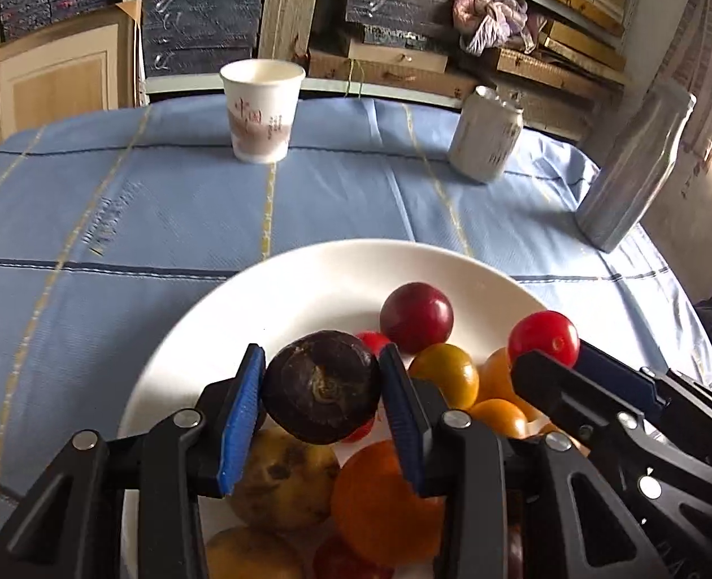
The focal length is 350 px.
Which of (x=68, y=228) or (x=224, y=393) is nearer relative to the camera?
(x=224, y=393)

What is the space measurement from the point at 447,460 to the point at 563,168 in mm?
495

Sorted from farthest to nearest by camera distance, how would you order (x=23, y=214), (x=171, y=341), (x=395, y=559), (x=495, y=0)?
(x=495, y=0)
(x=23, y=214)
(x=171, y=341)
(x=395, y=559)

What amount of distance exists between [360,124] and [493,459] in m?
0.373

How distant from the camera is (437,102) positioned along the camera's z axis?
3.638ft

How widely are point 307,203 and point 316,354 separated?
0.600ft

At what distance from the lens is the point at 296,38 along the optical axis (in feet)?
2.937

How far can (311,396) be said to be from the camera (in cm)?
10.5

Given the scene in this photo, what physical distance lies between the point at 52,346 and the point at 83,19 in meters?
1.131

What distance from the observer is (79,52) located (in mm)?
601

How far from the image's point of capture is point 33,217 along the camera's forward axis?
0.200m

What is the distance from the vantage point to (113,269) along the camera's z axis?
193 mm

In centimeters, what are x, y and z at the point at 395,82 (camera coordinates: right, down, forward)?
(15.0, -69.2, 102.0)

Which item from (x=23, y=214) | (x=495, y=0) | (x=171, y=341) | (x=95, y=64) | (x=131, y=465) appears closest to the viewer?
(x=131, y=465)

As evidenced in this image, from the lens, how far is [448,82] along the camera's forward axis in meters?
1.055

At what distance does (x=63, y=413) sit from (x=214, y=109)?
1.134 feet

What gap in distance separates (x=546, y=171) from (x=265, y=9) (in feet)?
3.137

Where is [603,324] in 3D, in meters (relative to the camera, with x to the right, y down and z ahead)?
(0.223, 0.035, 0.253)

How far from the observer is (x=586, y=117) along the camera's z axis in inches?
44.62

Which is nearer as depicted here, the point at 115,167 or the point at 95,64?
the point at 115,167

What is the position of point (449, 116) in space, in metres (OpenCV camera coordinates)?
(0.129, -0.225, 0.409)

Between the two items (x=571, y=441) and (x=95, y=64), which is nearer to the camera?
(x=571, y=441)

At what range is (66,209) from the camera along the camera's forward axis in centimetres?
21.4
